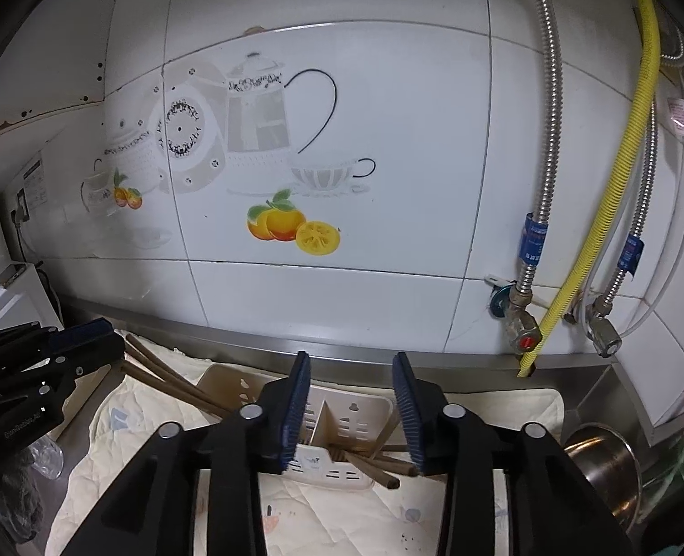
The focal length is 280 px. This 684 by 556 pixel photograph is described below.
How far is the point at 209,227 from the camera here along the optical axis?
29.3 cm

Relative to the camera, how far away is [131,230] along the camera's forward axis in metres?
0.312

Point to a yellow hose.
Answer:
(605, 216)

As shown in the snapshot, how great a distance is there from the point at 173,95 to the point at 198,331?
319 mm

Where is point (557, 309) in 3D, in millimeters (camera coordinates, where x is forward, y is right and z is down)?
(254, 251, 34)

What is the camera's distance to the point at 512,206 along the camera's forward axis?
0.228 meters

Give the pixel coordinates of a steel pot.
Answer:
[604, 457]

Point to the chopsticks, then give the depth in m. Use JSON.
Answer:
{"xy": [167, 379], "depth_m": 0.203}

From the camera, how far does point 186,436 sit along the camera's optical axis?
6.1 cm

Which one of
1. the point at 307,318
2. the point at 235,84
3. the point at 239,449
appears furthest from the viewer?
the point at 307,318

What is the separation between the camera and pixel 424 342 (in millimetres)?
330

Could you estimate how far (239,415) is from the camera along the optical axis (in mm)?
72

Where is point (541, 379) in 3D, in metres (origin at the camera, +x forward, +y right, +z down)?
(0.300, 0.279, 0.139)

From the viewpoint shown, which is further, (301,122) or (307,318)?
(307,318)

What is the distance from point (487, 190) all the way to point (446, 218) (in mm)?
49

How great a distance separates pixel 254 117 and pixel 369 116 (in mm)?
108

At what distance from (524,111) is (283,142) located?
0.226m

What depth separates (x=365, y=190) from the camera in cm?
24.9

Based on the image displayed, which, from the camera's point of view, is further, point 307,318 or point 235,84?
point 307,318

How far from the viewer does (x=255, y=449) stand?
61 mm
